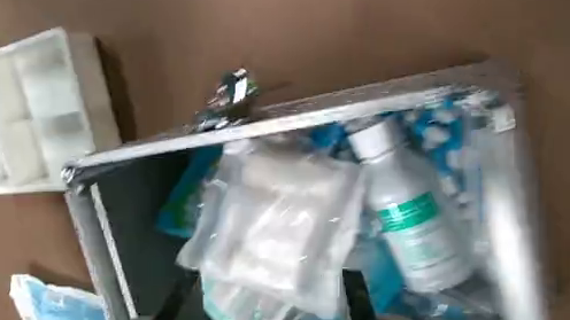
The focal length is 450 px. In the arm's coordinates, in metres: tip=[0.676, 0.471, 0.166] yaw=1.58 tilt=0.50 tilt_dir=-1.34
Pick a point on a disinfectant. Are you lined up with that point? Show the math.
Disinfectant: at (413, 221)
Spot straight below the gripper: (374, 190)
Offset right in the picture ≈ 0.023 m
Offset up in the picture ≈ -0.014 m
Picture right, in the arm's axes = (cos(yaw), sin(yaw)) = (cos(1.58), sin(1.58)) = (-0.009, 1.000)
Picture up, in the arm's axes = (-sin(yaw), cos(yaw)) = (-1.000, -0.009)
Move = offset right × picture right + offset up × picture up = 0.023 × (-0.009, 1.000) + (-0.014) × (-1.000, -0.009) = (0.014, 0.023) m
Target = tip + move = (0.676, 0.471) + (0.014, 0.023) = (0.690, 0.494) m
Distance to move = √(0.014² + 0.023²) = 0.027 m
Lined up (within 0.02 m)? 0.027 ≥ 0.02, so no
